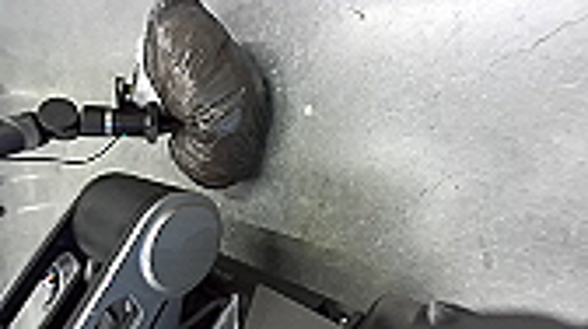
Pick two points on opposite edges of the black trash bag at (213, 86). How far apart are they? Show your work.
True size ≈ 16.7 cm
Edges: (163, 103), (257, 73)
Size in the image = sqrt((257 - 163)^2 + (103 - 73)^2) = 99 px
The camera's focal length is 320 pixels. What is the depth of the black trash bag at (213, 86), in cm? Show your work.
Distance from the camera = focal length * true size / size in the image = 320 * 16.7 / 99 = 54.0 cm
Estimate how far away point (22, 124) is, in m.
0.548
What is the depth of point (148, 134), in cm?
61.7
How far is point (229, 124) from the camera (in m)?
0.538
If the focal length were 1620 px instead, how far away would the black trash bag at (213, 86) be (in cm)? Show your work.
Distance from the camera = focal length * true size / size in the image = 1620 * 16.7 / 99 = 273.3 cm
